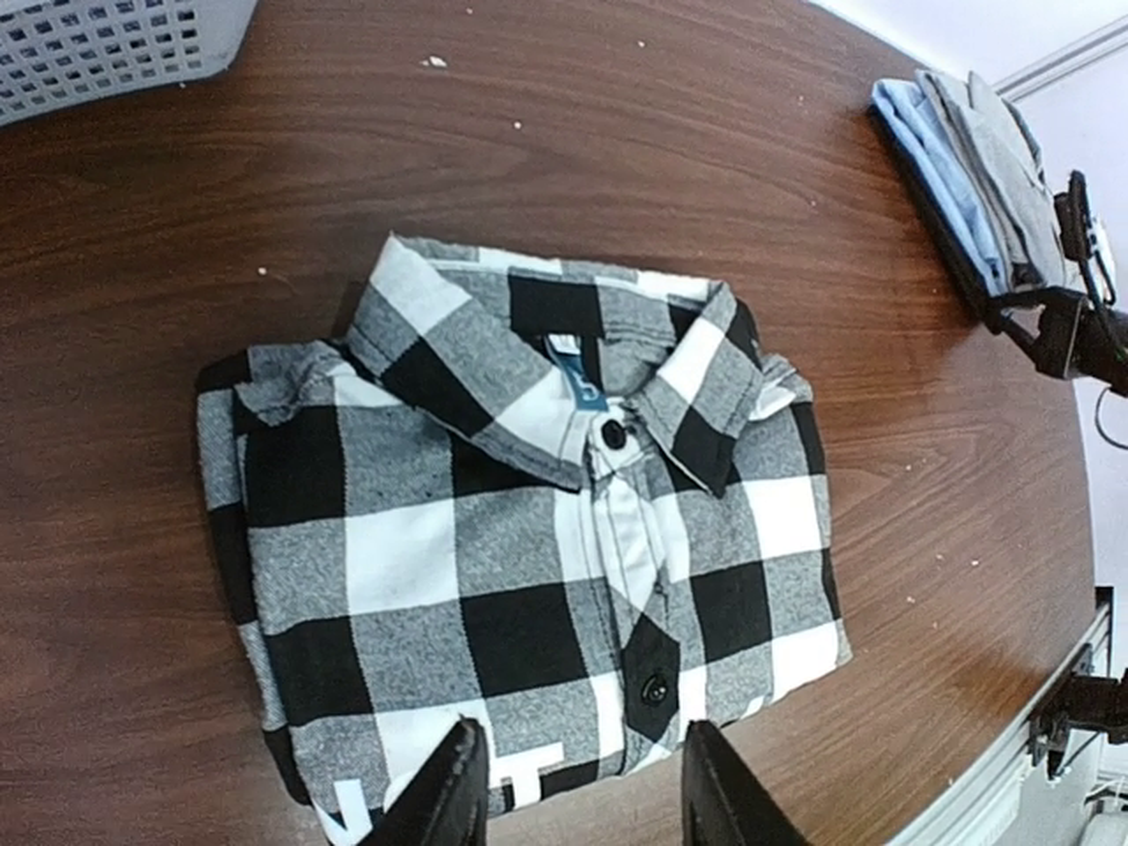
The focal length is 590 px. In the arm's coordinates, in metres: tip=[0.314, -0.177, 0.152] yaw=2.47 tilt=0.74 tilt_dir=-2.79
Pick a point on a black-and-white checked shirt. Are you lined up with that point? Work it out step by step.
Black-and-white checked shirt: at (522, 506)
Where the gripper would land if lowered vertically: (448, 652)
Gap right in the picture ≈ 0.025 m
Gap up in the picture ≈ 0.051 m
Picture right, in the arm's axes = (cos(yaw), sin(yaw)) = (cos(2.47), sin(2.47)) = (-0.783, 0.622)
Picture up, in the arm's axes = (-sin(yaw), cos(yaw)) = (-0.622, -0.783)
Move = gap right * picture right + gap up * picture up = 0.025 * (-0.783, 0.622) + 0.051 * (-0.622, -0.783) = (-0.051, -0.024) m
Goal = tip + move = (0.314, -0.177) + (-0.051, -0.024) = (0.263, -0.201) m
Length of the move = sqrt((-0.051)^2 + (-0.024)^2) = 0.056 m
Lined up (within 0.02 m)? 0.056 >= 0.02, so no
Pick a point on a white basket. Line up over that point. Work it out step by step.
White basket: at (131, 36)
Where the gripper would land if lowered vertically: (448, 652)
Gap right in the picture ≈ -0.149 m
Gap up in the picture ≈ 0.206 m
Picture right, in the arm's axes = (cos(yaw), sin(yaw)) = (cos(2.47), sin(2.47)) = (-0.783, 0.622)
Picture up, in the arm's axes = (-sin(yaw), cos(yaw)) = (-0.622, -0.783)
Move = gap right * picture right + gap up * picture up = -0.149 * (-0.783, 0.622) + 0.206 * (-0.622, -0.783) = (-0.011, -0.254) m
Goal = tip + move = (0.314, -0.177) + (-0.011, -0.254) = (0.303, -0.431) m
Length of the move = sqrt((-0.011)^2 + (-0.254)^2) = 0.254 m
Lined up before the move (within 0.02 m)? 0.254 >= 0.02, so no
